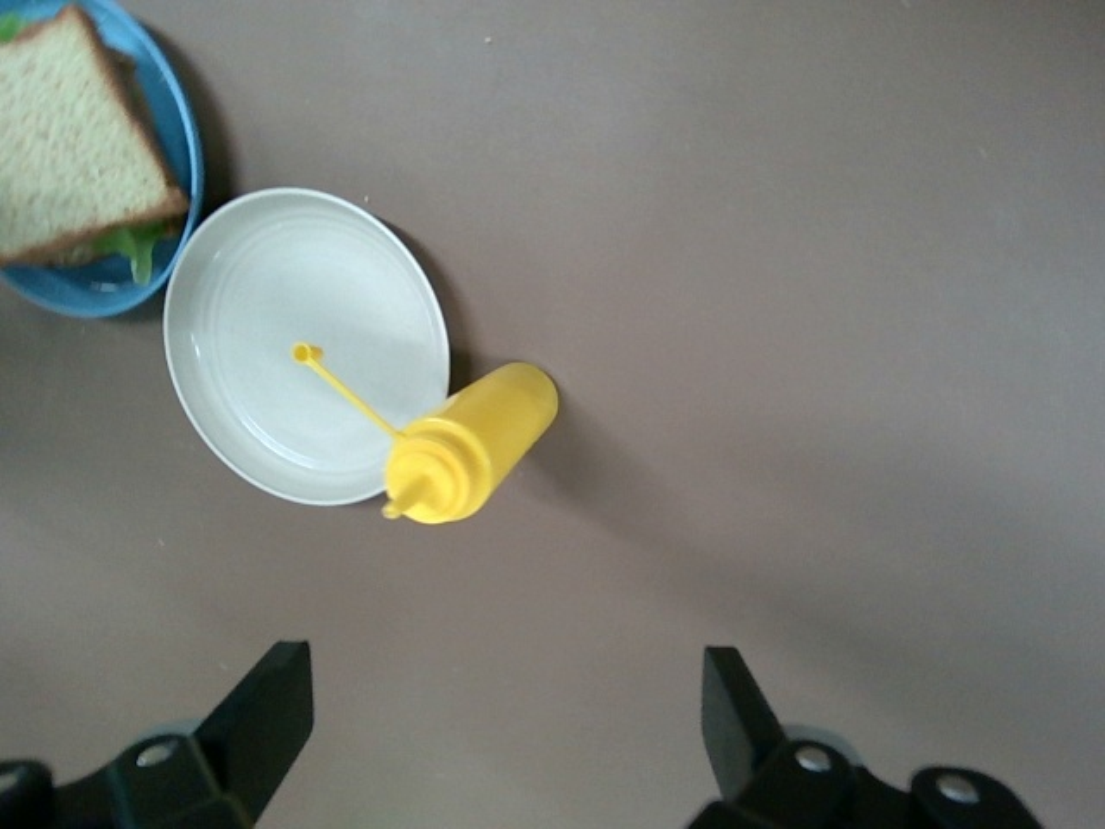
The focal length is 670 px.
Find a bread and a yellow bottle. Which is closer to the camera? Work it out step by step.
Bread: at (87, 173), depth ≈ 39.1 cm
Yellow bottle: at (451, 456), depth ≈ 27.4 cm
Depths: 27.4 < 39.1
Closer: yellow bottle
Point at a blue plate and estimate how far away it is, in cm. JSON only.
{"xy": [97, 289], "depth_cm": 45.1}
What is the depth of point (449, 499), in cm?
27.4
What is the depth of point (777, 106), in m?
0.340
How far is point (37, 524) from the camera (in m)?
0.539
